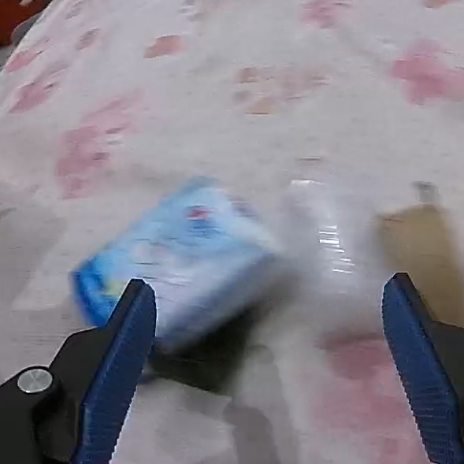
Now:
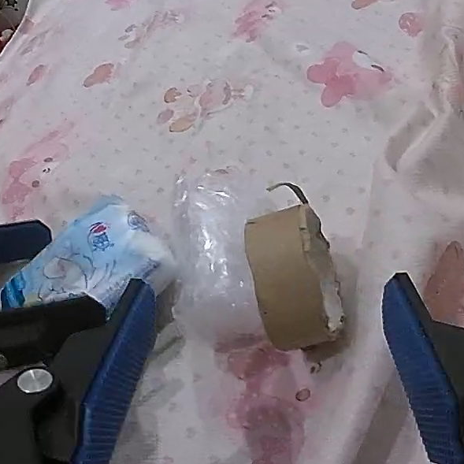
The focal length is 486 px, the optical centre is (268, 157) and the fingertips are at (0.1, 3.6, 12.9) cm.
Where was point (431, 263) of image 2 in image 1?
out of view
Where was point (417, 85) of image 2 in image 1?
out of view
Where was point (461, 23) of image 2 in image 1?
out of view
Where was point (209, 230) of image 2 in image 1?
[335, 223]
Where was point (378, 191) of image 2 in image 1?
out of view
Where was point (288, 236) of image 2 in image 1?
[419, 235]
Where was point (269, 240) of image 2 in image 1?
[401, 238]
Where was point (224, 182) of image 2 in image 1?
[317, 171]
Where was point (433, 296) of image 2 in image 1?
out of view
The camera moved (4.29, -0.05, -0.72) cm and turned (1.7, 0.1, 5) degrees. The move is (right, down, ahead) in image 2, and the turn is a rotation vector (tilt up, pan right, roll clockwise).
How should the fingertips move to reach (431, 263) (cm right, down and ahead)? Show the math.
Same point in image 1: out of view, so can't triangulate
Depth ≈ 14.6 cm
Right of the camera ≈ 5.2 cm
Down from the camera ≈ 3.4 cm
Offset = (right, down, depth) - fingertips = (5.2, 3.4, 14.6) - (0.1, 3.6, 12.9) = (5.1, -0.2, 1.7) cm
Between the fingers? no
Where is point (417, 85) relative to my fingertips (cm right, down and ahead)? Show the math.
Same point in image 1: out of view, so can't triangulate
Depth ≈ 23.9 cm
Right of the camera ≈ 7.7 cm
Down from the camera ≈ -3.7 cm
Offset = (right, down, depth) - fingertips = (7.7, -3.7, 23.9) - (0.1, 3.6, 12.9) = (7.6, -7.3, 11.0) cm
Between the fingers? no
